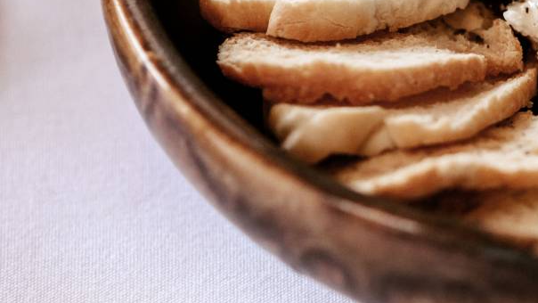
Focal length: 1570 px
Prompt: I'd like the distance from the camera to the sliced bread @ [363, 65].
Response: 30.1 cm.

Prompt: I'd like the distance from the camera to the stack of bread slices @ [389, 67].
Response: 30.1 cm.

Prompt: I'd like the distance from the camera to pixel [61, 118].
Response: 35.1 cm.

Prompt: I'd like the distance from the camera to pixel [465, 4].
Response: 33.6 cm.

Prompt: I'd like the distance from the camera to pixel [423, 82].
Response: 30.3 cm.

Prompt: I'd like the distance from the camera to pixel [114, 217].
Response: 33.1 cm.

